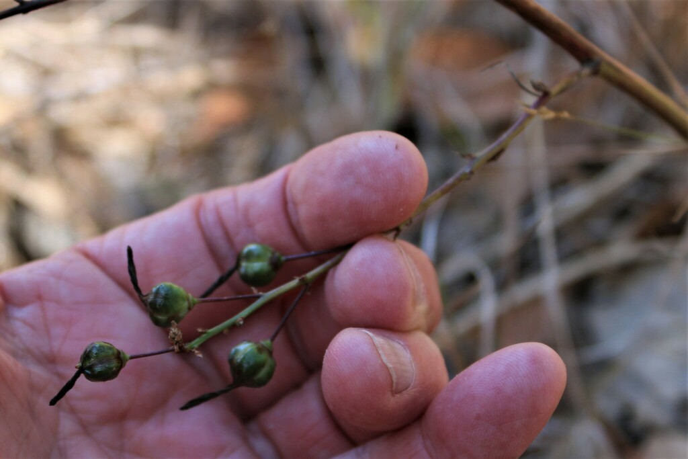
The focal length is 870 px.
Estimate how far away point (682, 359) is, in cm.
22.2
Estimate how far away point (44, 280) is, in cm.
17.2
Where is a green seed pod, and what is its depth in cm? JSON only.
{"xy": [168, 304], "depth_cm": 14.7}
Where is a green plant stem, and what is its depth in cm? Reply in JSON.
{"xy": [425, 203], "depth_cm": 16.0}
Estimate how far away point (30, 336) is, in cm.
16.6
